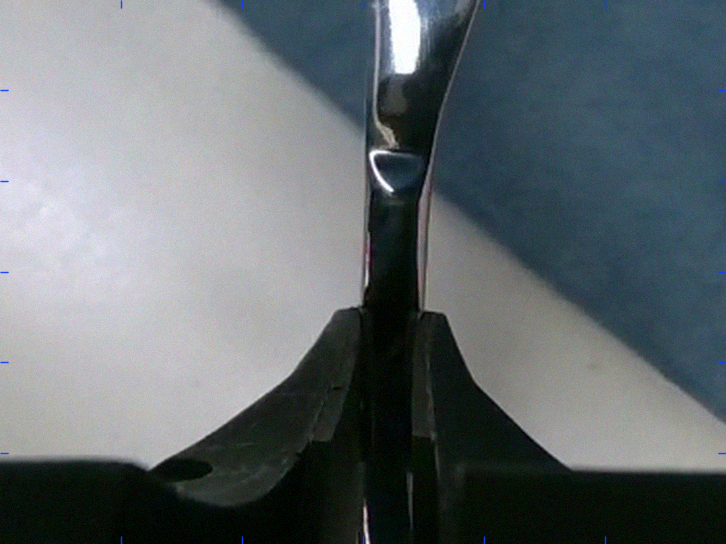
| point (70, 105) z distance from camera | 0.200m |
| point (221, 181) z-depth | 0.206m |
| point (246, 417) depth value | 0.095m |
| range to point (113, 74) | 0.198m |
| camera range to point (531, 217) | 0.205m |
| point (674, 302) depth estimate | 0.212m |
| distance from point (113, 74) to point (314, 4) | 0.055m |
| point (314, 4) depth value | 0.187m |
